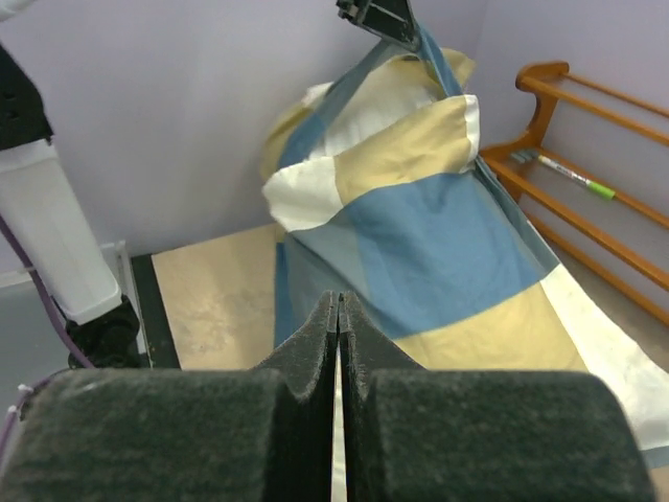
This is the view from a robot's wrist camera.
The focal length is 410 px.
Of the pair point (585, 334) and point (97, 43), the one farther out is point (97, 43).
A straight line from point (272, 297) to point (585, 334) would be 43.2 centimetres long.
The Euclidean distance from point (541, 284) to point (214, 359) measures 43.1 centimetres.
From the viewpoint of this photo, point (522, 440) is 3.1 centimetres away.
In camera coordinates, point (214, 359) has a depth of 57.6 centimetres.
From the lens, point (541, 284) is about 42.8 centimetres away.
